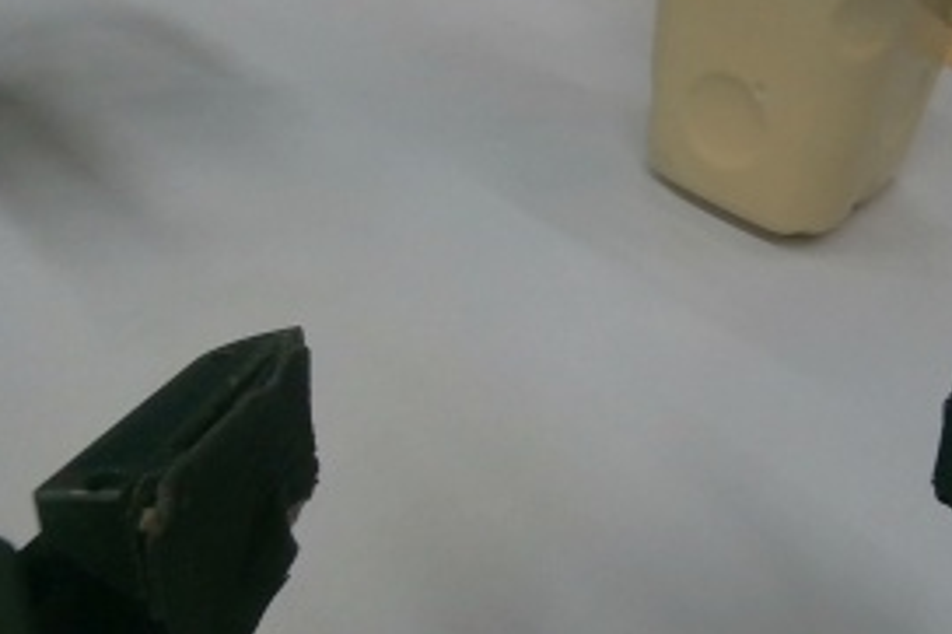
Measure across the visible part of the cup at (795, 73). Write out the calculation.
Actual size ≈ 9.5 cm
Edges: (652, 73), (939, 73)
Size in pixels = 939 − 652 = 287 px
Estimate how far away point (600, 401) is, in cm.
22.5
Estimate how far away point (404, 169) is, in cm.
30.6
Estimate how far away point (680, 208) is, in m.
0.287
